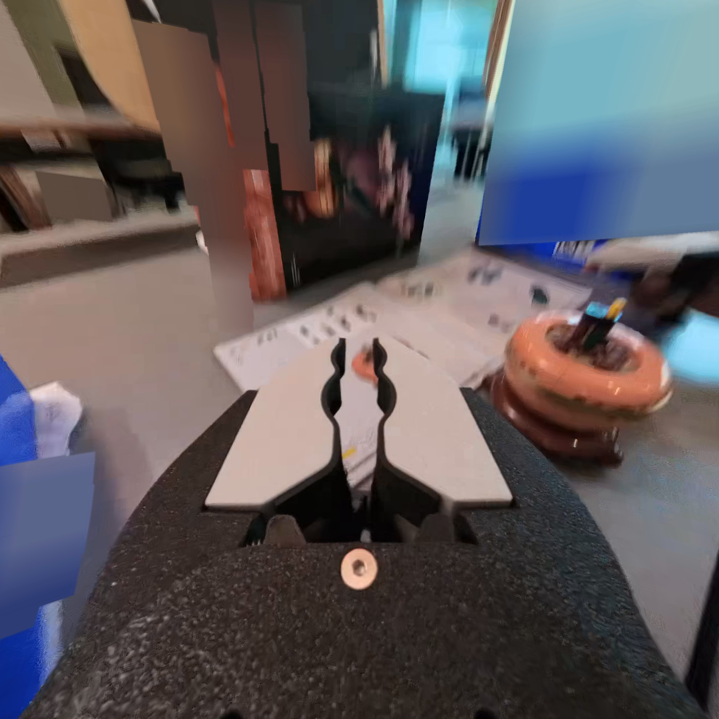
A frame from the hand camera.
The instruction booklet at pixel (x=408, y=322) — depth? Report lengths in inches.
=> I'd say 12.1 in.
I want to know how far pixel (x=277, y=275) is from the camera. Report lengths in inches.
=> Around 12.7 in.
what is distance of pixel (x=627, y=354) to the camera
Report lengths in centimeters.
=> Its depth is about 16.8 cm.
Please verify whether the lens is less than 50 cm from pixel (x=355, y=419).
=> yes
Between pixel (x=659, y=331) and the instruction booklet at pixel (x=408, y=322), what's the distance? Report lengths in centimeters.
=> About 26.1 cm apart.
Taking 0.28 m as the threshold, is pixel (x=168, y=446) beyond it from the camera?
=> no
